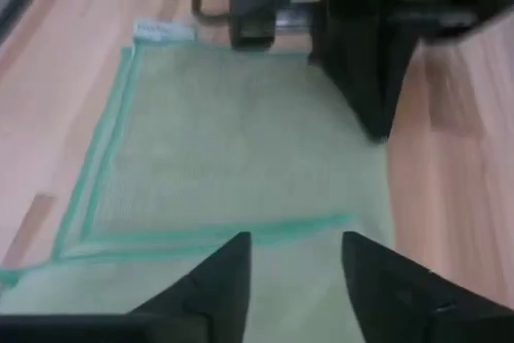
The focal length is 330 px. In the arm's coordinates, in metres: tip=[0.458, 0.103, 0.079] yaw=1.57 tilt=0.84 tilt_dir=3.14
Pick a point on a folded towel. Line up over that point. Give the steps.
Folded towel: pixel (224, 153)
Where the gripper would land: (283, 291)
Gap right in the image ≈ -0.039 m
Gap up in the image ≈ 0.092 m
Image right, in the arm's axes = (cos(yaw), sin(yaw)) = (cos(1.57), sin(1.57)) = (0.001, 1.000)
Image up, in the arm's axes = (-sin(yaw), cos(yaw)) = (-1.000, 0.001)
Move = gap right · image right + gap up · image up = -0.039 · (0.001, 1.000) + 0.092 · (-1.000, 0.001) = (-0.092, -0.039) m
New position = tip + move = (0.458, 0.103) + (-0.092, -0.039) = (0.366, 0.064) m
Length of the move = √((-0.092)² + (-0.039)²) = 0.100 m
Lined up to begin with (within 0.02 m)? 0.100 ≥ 0.02, so no
